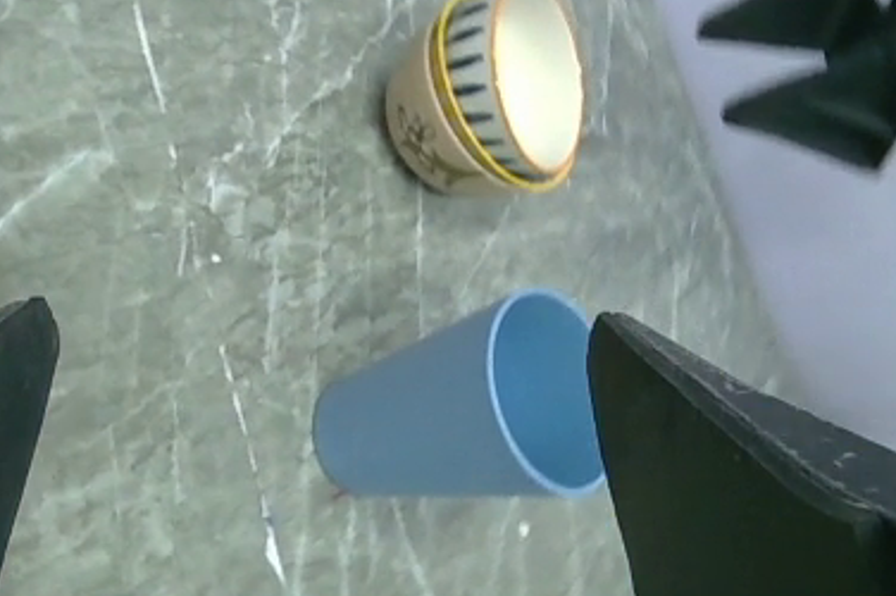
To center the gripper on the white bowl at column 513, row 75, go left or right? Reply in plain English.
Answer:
Confirmed: right.
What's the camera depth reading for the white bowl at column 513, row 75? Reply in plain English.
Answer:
502 millimeters or so.
